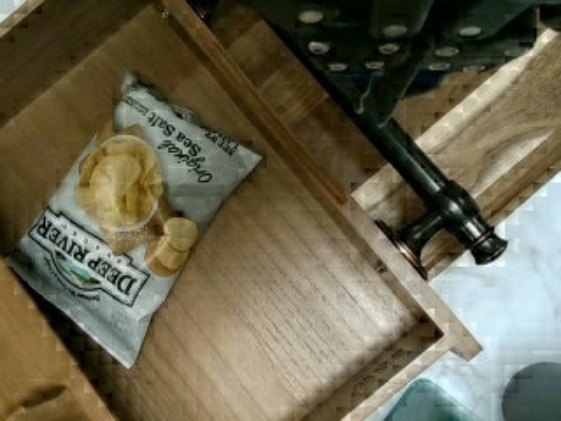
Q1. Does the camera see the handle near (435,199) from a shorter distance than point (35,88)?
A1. yes

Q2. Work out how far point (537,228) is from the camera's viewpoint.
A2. roughly 43.7 centimeters

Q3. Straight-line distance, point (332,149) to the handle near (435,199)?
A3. roughly 10.7 centimeters

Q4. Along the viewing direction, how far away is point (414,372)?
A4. roughly 32.4 centimeters

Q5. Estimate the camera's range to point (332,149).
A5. roughly 43.9 centimeters

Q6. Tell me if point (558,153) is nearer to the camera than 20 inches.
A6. yes

